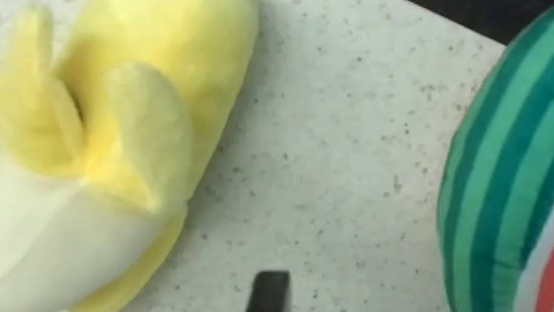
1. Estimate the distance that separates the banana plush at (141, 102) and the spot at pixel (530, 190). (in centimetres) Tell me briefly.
Roughly 10.4 centimetres in a straight line.
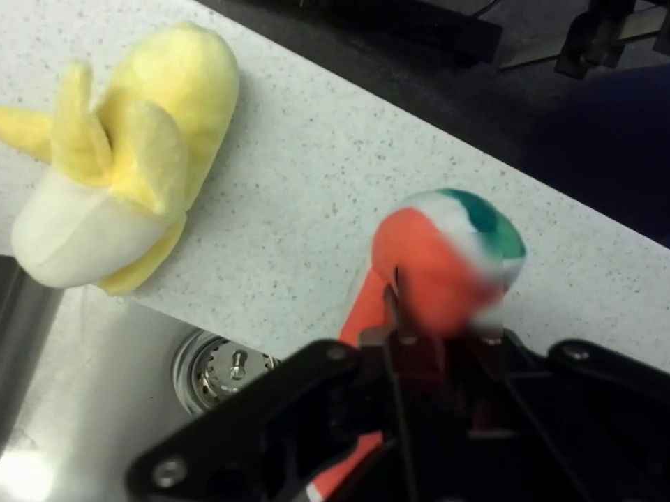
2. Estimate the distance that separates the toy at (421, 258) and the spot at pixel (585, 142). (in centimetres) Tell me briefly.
Roughly 87.6 centimetres in a straight line.
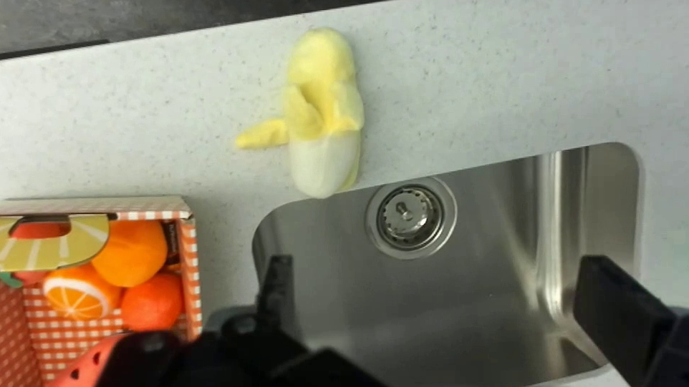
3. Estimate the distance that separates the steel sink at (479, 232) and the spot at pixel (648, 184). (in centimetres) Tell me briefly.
Roughly 20.5 centimetres in a straight line.
